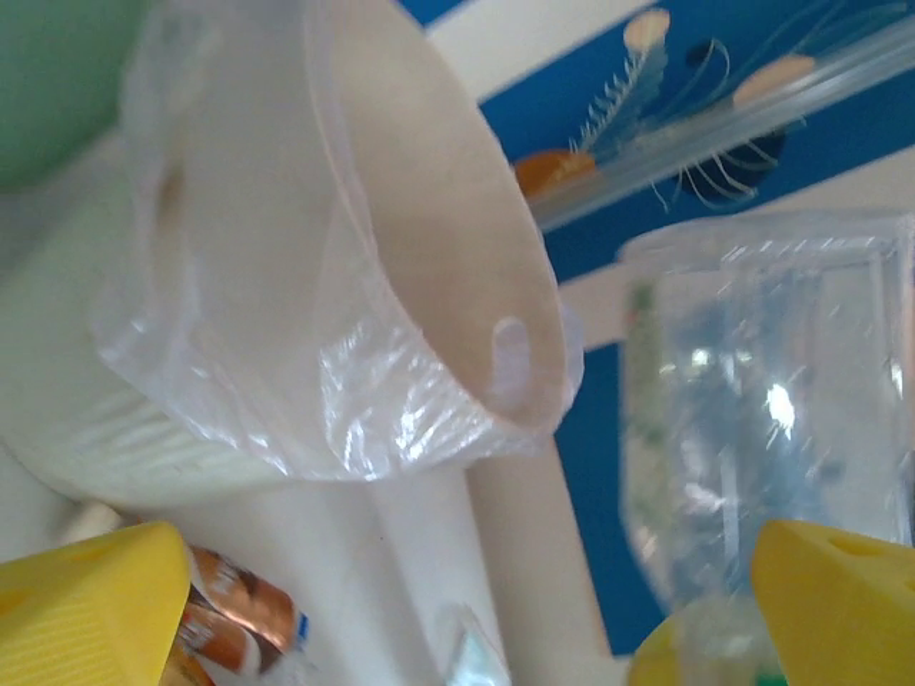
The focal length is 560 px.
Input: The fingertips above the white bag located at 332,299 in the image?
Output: No.
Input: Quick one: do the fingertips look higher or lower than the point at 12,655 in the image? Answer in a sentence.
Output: In the image, the fingertips appear higher than the point at 12,655.
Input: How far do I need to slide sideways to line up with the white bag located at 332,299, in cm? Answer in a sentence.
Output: Seen from the wrist camera, the white bag located at 332,299 is offset from the fingertips by 4.8 cm left.
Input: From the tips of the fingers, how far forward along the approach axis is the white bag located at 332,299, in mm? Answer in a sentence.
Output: The along-axis distance from the fingertips to the white bag located at 332,299 works out to 119 mm.
